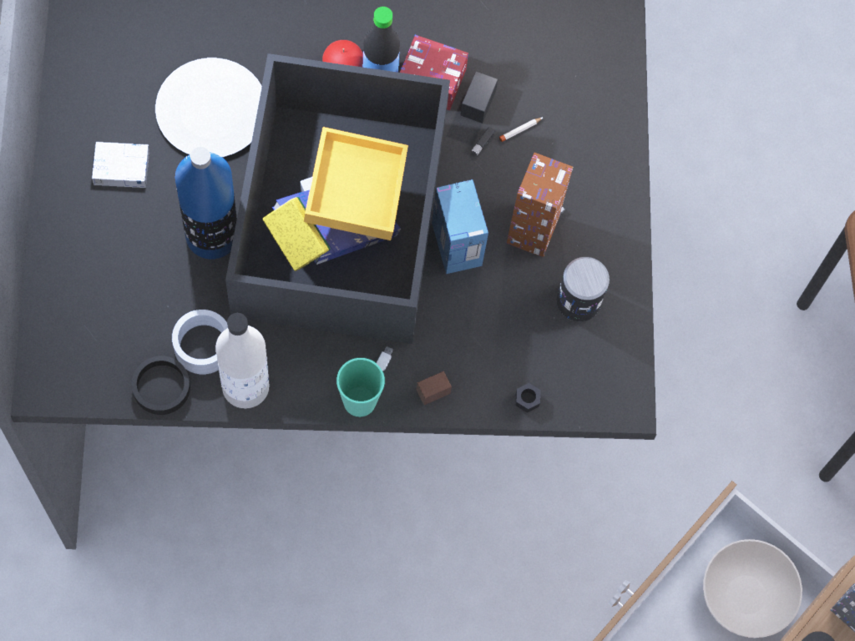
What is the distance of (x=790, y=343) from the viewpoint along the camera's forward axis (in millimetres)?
4164

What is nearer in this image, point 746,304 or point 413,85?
point 413,85

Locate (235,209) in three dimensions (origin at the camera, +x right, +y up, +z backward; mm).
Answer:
(-309, 179, -3145)

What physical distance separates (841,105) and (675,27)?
40.8cm

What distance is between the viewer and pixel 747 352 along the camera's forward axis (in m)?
4.153

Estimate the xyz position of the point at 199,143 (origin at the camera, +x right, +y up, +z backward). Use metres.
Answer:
(-0.385, 0.299, -3.303)

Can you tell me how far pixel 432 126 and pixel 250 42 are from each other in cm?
35.3

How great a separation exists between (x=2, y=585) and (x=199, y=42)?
48.27 inches

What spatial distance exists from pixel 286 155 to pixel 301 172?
0.128 feet

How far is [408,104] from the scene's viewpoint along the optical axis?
10.712 feet

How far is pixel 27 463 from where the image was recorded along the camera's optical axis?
335.2 centimetres

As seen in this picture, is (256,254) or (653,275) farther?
(653,275)

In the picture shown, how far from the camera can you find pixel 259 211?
3.272 meters

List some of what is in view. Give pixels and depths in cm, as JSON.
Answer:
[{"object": "box", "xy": [120, 164], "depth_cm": 326.2}, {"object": "cup", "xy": [360, 386], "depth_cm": 317.1}]

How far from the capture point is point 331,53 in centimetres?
331.5

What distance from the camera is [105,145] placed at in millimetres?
3273

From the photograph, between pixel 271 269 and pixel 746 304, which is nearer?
pixel 271 269

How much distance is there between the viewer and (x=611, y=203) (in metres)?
3.310
